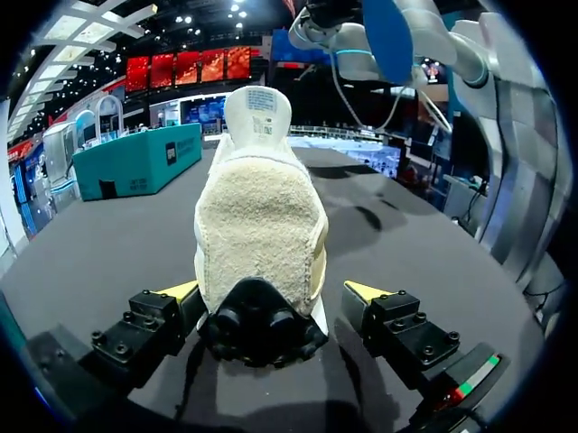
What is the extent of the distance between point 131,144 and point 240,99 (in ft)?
0.998

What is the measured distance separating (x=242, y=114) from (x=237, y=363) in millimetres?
204

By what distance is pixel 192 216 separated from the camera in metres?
0.265

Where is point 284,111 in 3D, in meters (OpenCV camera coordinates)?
(0.002, -0.097, 0.158)

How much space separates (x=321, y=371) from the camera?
0.303 ft

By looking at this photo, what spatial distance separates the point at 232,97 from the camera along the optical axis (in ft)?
0.510

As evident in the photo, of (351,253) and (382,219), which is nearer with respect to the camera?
(351,253)

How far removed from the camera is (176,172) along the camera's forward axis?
440 mm

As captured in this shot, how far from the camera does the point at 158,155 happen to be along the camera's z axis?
0.340 metres

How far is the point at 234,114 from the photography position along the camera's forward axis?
0.521 ft

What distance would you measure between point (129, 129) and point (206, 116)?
2502mm

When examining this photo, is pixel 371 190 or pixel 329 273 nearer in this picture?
pixel 329 273

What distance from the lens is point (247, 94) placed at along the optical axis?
15.4 centimetres

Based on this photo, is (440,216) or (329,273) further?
(440,216)

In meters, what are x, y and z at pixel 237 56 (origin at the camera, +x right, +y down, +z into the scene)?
(-1.216, -4.300, 3.692)

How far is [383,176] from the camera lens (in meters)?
0.506

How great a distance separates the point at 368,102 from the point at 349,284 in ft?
9.327

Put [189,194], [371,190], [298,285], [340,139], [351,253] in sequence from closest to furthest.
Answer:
[298,285], [351,253], [189,194], [371,190], [340,139]

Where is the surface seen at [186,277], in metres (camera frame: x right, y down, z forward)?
(-0.094, 0.059, 0.162)

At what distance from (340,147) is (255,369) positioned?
8.390 ft

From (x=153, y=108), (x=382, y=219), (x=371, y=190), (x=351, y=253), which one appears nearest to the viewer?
(x=351, y=253)

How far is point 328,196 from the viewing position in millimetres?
349

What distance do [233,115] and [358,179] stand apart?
37.4cm
